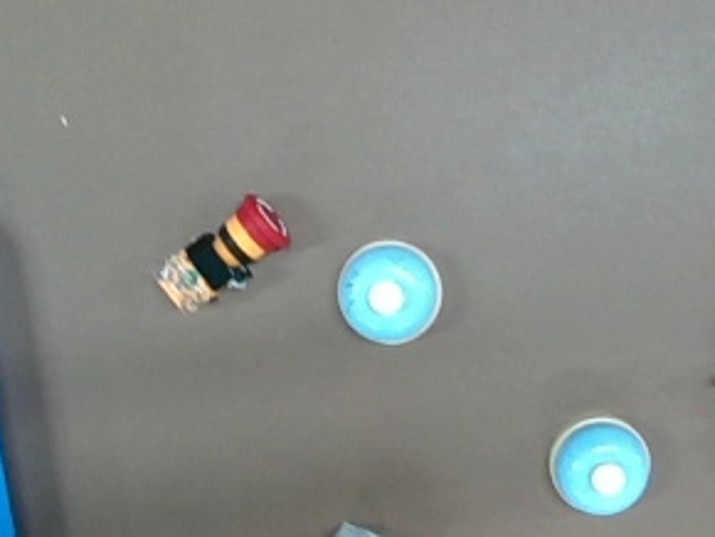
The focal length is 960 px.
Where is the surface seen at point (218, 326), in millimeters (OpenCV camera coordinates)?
(-85, 37, 615)

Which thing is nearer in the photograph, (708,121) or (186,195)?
(708,121)

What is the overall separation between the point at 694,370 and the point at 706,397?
20mm

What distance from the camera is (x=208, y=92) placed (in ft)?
1.99

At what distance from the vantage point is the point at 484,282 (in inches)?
23.44

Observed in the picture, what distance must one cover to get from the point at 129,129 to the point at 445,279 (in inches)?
8.35

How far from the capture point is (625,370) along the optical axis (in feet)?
1.93

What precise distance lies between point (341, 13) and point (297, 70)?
43 mm

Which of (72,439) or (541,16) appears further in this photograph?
(72,439)

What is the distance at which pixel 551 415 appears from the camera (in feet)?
1.96

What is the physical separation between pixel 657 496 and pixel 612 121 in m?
0.24

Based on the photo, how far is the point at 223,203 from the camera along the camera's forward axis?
0.61 m

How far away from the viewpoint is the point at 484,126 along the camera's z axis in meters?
0.59

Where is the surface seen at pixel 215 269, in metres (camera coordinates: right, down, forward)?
(-0.082, 0.002, 0.585)

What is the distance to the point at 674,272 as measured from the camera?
581mm

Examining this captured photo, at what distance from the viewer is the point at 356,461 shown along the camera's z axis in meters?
0.61

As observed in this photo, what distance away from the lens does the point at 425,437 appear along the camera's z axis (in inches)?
23.87

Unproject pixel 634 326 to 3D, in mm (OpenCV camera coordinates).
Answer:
(175, 36, 586)

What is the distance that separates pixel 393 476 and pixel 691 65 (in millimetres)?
319

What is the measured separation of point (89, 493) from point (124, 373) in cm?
8.3
